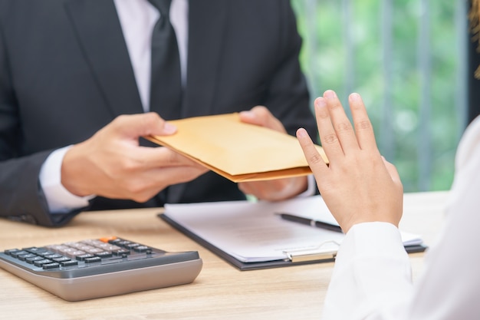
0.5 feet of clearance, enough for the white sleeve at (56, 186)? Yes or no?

yes

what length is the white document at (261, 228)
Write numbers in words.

one foot

